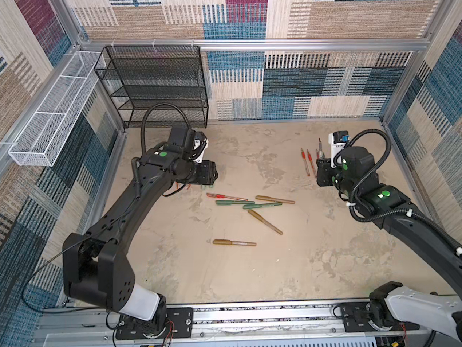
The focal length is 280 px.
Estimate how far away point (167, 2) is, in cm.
85.6
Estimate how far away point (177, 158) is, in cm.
60.5
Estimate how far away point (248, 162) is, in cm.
108.7
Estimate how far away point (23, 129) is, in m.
0.679
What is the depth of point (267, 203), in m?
0.974
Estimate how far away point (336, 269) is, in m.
0.834
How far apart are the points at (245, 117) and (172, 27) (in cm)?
49.0
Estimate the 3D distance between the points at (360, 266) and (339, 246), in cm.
8.2
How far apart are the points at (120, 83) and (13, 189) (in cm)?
53.1
